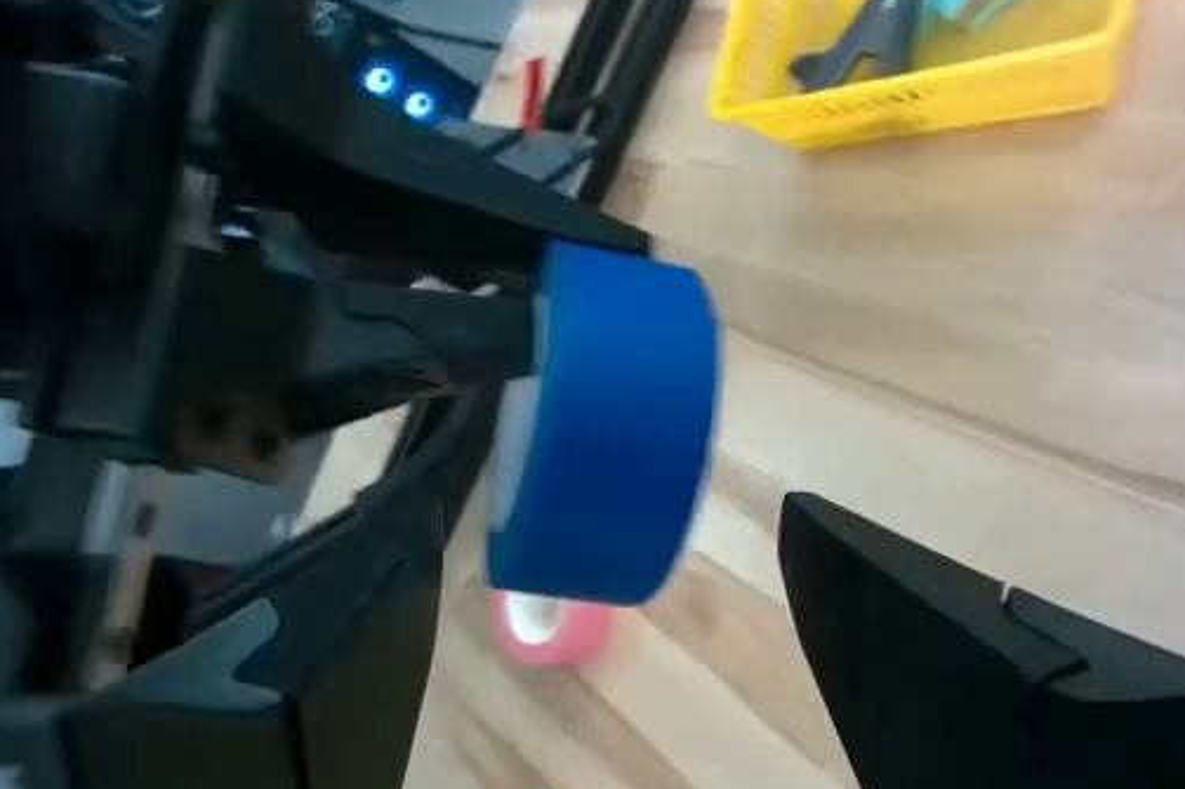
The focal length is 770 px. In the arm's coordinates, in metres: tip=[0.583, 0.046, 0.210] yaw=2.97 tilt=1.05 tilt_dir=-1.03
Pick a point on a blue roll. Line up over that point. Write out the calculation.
Blue roll: pixel (606, 420)
Where the gripper would land: (631, 538)
Gap right in the image ≈ 0.007 m (measured in the arm's xy plane; from this camera angle, the point appears left of the landing spot)
Gap up in the image ≈ 0.013 m
Image right, in the arm's axes = (cos(yaw), sin(yaw)) = (cos(2.97), sin(2.97)) = (-0.985, 0.171)
Image up, in the arm's axes = (-sin(yaw), cos(yaw)) = (-0.171, -0.985)
Move = gap right × image right + gap up × image up = 0.007 × (-0.985, 0.171) + 0.013 × (-0.171, -0.985) = (-0.009, -0.012) m
Goal = tip + move = (0.583, 0.046) + (-0.009, -0.012) = (0.574, 0.034) m
Length of the move = √((-0.009)² + (-0.012)²) = 0.015 m
Lined up before the move (within 0.02 m)? 0.015 < 0.02, so yes
